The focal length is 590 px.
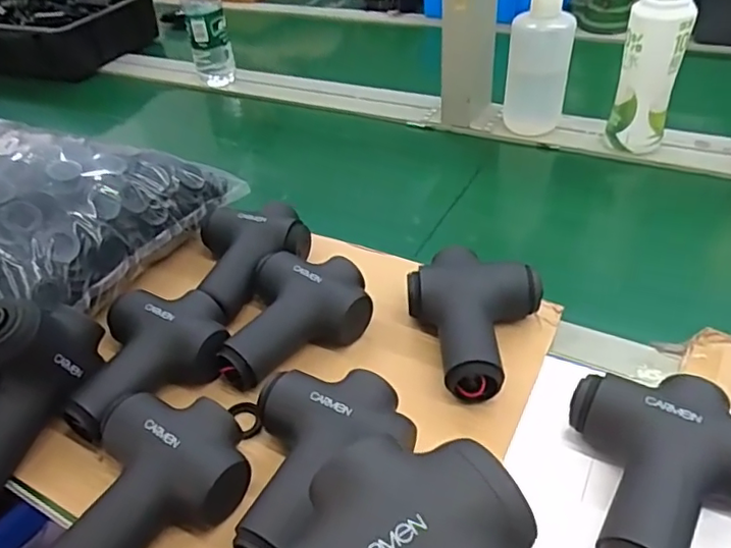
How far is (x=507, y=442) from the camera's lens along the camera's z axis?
0.431 m

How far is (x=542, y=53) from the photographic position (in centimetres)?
72.3

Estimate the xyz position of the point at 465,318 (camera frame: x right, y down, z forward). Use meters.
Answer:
(0.077, 0.035, 0.469)

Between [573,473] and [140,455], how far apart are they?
289 millimetres

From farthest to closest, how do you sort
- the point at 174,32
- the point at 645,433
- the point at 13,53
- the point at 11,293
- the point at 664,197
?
the point at 174,32 > the point at 13,53 > the point at 664,197 > the point at 11,293 > the point at 645,433

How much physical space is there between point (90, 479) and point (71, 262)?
177 millimetres

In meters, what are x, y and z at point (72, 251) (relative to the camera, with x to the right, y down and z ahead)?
(-0.245, -0.019, 0.483)

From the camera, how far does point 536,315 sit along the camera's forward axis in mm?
519

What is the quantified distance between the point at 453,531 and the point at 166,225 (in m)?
0.443

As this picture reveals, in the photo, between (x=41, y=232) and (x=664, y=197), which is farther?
(x=664, y=197)

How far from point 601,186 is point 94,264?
2.040 ft

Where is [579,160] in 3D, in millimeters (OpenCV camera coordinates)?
(279, -149, 795)

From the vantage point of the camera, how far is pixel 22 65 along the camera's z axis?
1.121m

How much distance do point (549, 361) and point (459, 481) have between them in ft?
0.957

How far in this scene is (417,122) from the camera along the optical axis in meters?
0.827

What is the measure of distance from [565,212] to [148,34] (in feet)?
2.923

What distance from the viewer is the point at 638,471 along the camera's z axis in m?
0.371

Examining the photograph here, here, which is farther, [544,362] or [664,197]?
[664,197]

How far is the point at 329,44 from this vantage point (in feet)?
4.625

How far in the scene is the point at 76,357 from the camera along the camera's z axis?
17.23 inches

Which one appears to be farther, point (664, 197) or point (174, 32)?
point (174, 32)

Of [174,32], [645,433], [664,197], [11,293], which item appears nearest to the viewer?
[645,433]

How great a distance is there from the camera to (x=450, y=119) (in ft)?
2.598
